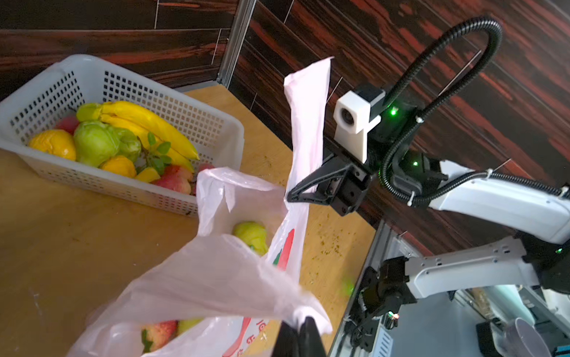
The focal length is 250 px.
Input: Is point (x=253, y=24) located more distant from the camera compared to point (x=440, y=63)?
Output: yes
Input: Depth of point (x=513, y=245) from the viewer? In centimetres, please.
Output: Looks like 37.7 centimetres.
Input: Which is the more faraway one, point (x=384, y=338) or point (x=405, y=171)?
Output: Point (x=384, y=338) is deeper.
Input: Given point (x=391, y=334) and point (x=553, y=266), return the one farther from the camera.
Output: Looks like point (x=391, y=334).
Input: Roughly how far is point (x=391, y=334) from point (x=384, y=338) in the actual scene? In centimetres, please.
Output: Approximately 2.7 centimetres.
